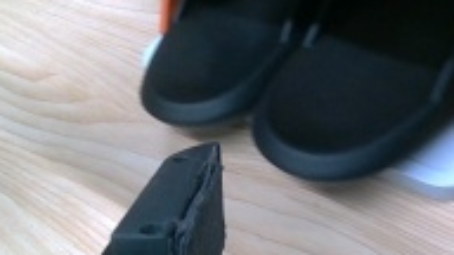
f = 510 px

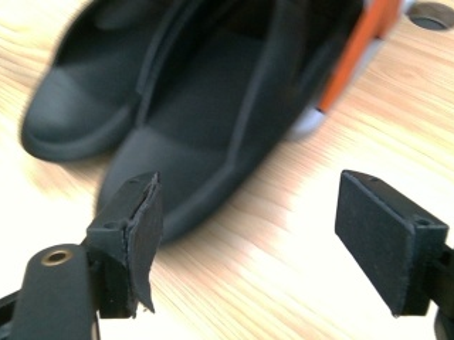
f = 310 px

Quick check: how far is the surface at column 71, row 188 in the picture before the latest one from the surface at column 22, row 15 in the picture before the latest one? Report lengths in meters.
0.225 metres

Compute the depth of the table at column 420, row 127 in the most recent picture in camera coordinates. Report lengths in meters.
0.237 metres

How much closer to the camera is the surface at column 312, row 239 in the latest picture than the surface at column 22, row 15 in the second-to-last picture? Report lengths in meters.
0.286 metres

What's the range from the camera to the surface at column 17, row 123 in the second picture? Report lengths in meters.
0.254 metres

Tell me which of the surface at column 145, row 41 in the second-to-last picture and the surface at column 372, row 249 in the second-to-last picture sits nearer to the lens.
the surface at column 372, row 249 in the second-to-last picture

